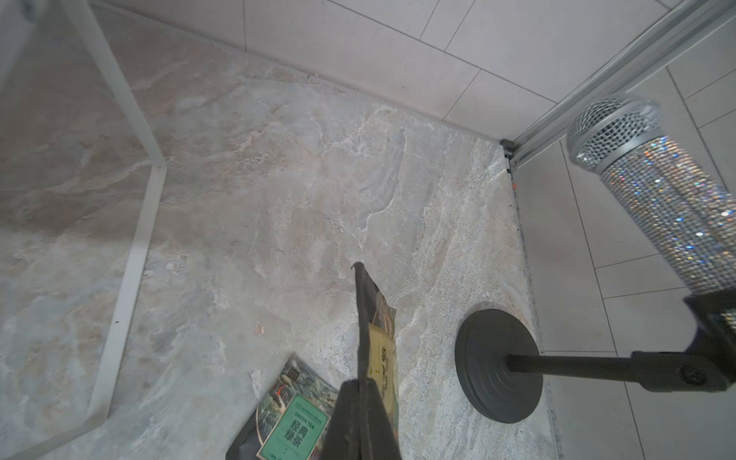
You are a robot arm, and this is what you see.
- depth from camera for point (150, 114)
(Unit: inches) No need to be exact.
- 11 inches
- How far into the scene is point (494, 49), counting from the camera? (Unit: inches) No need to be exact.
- 13 inches
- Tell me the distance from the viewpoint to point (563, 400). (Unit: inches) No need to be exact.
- 12 inches
